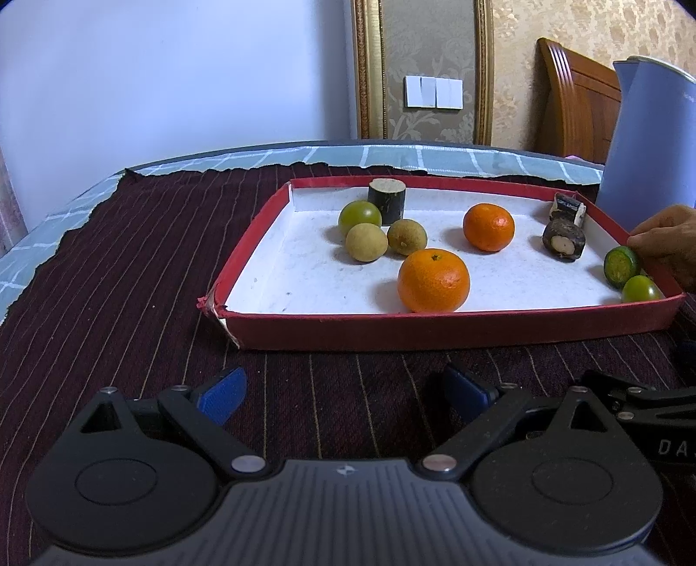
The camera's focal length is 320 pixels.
Ranking the spot at pixel (325, 207) and the spot at pixel (510, 143) by distance from the camera, which comes out farther? Answer in JSON.
Answer: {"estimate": "spot at pixel (510, 143)"}
Kindly provide the distance between the spot at pixel (389, 315) and the spot at pixel (369, 365). I need it in cm. Answer in JSON.
Answer: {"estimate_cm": 3.3}
Give me the depth of the spot at pixel (424, 357). I need it in cm. Answer in JSON.
Answer: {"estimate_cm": 16.7}
Let me know whether the spot at pixel (389, 315) is farther from the camera than 9 cm. Answer in JSON.
Answer: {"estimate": true}
Depth estimate for the spot at pixel (299, 137), please. I need it in cm. Answer in JSON.
Answer: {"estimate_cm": 86.2}
the camera and the spot at pixel (369, 365) more than 23 cm apart? Answer in JSON.
Answer: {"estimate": false}
